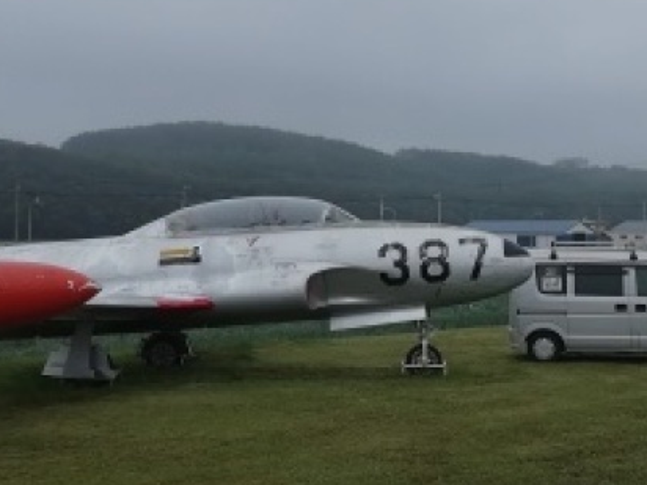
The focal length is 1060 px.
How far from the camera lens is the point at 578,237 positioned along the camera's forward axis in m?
42.3

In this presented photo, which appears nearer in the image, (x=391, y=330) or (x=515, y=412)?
(x=515, y=412)

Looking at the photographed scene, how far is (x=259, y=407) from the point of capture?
1255cm

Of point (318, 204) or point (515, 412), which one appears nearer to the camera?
point (515, 412)

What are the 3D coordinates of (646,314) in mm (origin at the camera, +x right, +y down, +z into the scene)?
(5013, 1132, 16141)

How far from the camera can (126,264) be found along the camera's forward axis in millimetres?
16179

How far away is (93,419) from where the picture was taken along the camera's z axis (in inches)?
482

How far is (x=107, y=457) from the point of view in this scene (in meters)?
10.0

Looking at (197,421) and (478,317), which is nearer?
(197,421)

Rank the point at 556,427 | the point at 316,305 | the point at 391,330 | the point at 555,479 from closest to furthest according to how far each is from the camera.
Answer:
the point at 555,479 < the point at 556,427 < the point at 316,305 < the point at 391,330

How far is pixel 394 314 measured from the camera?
609 inches

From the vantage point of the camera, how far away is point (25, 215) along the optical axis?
58.7 m

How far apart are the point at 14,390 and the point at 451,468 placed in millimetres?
8042

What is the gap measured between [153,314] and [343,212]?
3420mm

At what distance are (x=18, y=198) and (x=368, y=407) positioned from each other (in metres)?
40.7

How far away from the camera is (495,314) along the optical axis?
2880cm

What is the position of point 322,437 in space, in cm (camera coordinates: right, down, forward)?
(1, 191, 1057)

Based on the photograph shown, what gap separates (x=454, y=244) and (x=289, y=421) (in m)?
4.90

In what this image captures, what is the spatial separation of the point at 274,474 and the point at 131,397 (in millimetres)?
5320

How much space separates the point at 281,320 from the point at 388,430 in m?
5.19

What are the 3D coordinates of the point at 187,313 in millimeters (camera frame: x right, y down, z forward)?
(-1865, 980, 15129)

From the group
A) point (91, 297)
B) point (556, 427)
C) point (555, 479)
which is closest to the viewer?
point (555, 479)

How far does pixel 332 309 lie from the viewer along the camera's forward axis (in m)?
15.8
